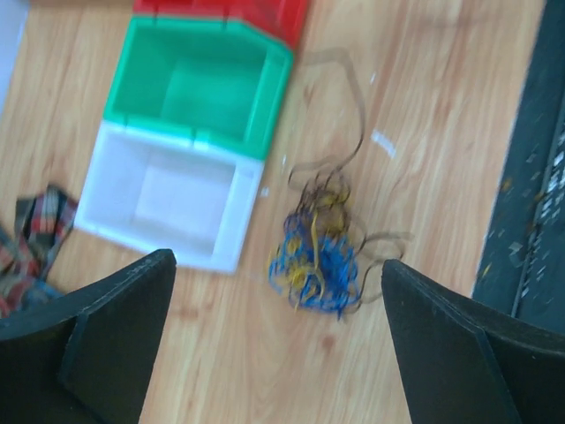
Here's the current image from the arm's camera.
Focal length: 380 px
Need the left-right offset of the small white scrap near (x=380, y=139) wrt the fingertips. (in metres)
Right 0.099 meters.
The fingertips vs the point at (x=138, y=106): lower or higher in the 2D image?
Lower.
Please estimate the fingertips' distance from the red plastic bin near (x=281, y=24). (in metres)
0.320 meters.
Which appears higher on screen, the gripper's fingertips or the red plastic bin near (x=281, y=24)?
The red plastic bin near (x=281, y=24).
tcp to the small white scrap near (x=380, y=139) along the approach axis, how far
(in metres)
0.228 meters.
